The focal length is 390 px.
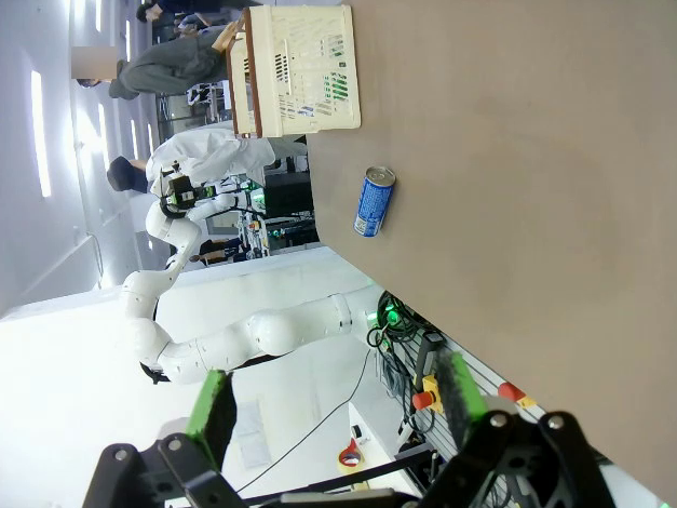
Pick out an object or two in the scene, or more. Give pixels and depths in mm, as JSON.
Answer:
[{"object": "blue can", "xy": [374, 202], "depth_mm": 663}]

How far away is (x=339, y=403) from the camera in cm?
235.7

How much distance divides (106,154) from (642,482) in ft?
16.865

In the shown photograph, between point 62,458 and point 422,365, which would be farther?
point 62,458

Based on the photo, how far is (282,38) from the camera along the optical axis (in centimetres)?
62.2

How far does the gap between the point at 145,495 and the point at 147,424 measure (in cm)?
229.4

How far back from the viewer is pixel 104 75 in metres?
1.445

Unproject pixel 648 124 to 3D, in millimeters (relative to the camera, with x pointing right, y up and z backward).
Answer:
(243, 103, -223)

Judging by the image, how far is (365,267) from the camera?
0.858 m

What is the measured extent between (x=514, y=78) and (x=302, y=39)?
432 millimetres

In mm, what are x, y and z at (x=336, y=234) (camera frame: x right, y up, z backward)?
(-6, 52, -1010)

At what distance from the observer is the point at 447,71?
455 mm

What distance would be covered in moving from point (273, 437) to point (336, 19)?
7.539ft

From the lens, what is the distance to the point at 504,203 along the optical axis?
41.6 cm

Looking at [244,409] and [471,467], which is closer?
[471,467]

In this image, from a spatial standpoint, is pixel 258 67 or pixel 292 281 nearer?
pixel 258 67

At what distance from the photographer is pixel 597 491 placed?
66 millimetres

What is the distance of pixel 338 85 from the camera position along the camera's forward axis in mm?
692
